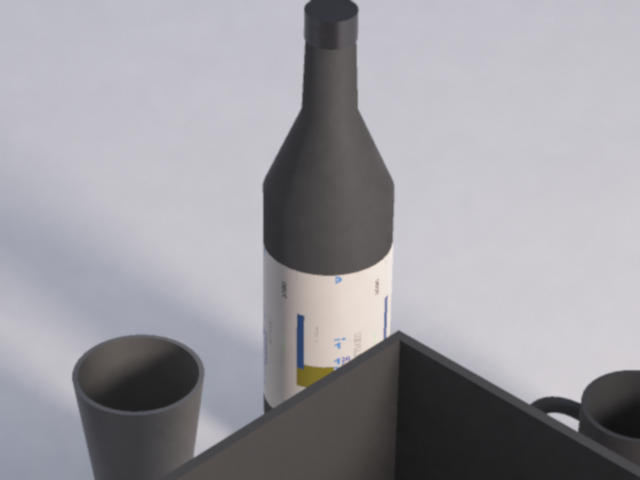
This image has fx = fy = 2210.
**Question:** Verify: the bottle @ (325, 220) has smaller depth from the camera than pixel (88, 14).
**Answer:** yes

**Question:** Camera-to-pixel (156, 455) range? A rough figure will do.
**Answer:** 1.3 m

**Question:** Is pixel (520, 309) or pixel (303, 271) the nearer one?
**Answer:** pixel (303, 271)

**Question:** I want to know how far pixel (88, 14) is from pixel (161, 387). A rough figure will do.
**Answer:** 0.6 m

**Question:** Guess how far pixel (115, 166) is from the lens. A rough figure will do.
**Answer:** 1.6 m

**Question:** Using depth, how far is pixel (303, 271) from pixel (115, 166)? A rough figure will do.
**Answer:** 0.4 m

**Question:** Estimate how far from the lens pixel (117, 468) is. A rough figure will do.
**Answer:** 1.3 m

